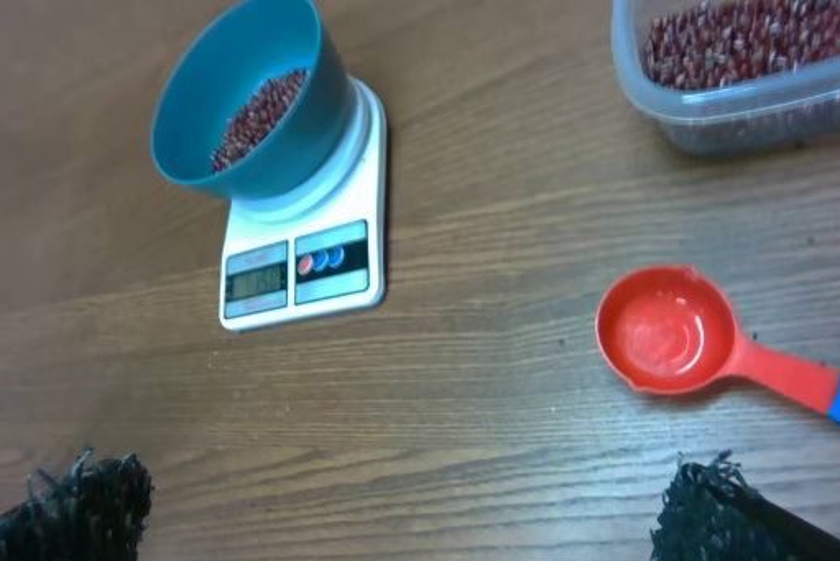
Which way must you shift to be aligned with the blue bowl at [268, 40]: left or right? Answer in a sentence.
I'm going with left.
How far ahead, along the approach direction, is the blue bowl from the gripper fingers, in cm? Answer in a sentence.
That'd be 41.8 centimeters.
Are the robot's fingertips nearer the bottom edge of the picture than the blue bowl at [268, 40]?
Yes.
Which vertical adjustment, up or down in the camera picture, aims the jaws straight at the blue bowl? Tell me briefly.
Direction: up.
